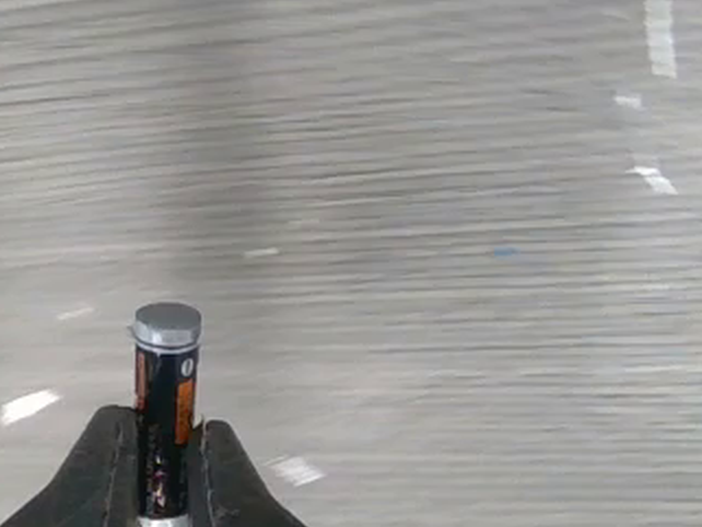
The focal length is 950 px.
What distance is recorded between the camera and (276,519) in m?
0.10

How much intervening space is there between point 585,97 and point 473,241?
1.34 inches

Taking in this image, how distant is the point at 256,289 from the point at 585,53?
0.08 meters

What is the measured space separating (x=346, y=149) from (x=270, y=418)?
0.204 ft

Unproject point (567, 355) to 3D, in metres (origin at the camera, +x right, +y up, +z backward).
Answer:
(0.043, -0.019, -0.204)

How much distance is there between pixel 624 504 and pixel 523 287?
53 mm

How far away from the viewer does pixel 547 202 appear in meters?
0.20

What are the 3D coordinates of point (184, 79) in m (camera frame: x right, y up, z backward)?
(-0.035, 0.038, -0.195)

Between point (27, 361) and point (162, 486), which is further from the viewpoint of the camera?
point (27, 361)

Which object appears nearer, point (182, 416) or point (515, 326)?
point (182, 416)

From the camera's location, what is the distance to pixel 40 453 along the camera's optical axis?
21.8 centimetres

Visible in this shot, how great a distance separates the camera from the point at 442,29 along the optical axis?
7.47 inches

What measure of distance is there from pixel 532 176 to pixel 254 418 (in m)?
0.08

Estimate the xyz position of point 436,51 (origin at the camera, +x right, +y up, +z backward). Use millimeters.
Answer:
(15, 41, -191)

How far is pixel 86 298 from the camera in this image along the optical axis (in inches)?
8.17

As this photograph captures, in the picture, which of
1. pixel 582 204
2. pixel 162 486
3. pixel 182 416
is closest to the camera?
pixel 162 486

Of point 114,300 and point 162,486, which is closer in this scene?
point 162,486

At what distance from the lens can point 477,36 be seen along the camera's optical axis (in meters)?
0.19

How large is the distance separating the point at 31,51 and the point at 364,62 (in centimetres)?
6.9

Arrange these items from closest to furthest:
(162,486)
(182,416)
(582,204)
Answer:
(162,486), (182,416), (582,204)

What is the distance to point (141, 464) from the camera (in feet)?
0.37

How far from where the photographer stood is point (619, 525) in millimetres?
213

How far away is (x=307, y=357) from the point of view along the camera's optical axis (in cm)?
20.8
